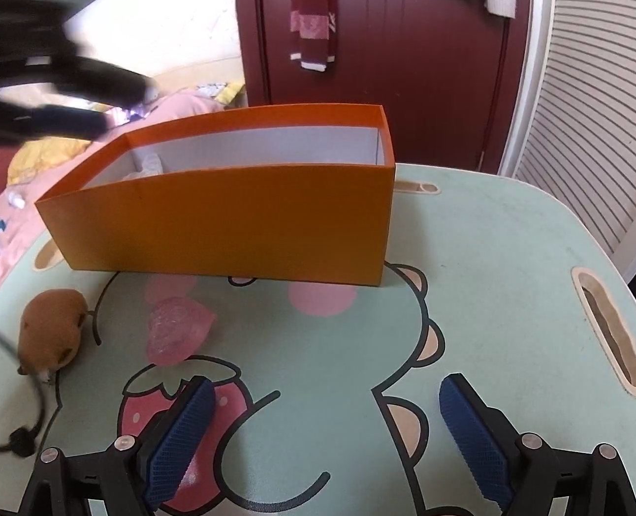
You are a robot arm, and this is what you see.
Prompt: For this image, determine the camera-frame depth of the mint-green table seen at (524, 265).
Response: 0.168 m.

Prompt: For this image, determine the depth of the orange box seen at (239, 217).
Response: 0.140 m.

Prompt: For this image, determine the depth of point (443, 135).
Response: 0.817 m.

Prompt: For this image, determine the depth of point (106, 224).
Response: 0.150 m.

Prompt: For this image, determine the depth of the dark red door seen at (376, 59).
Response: 0.703 m.

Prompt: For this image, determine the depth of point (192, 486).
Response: 0.082 m.

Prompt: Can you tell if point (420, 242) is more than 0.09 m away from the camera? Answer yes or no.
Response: Yes.

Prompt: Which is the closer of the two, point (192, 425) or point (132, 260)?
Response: Point (192, 425).

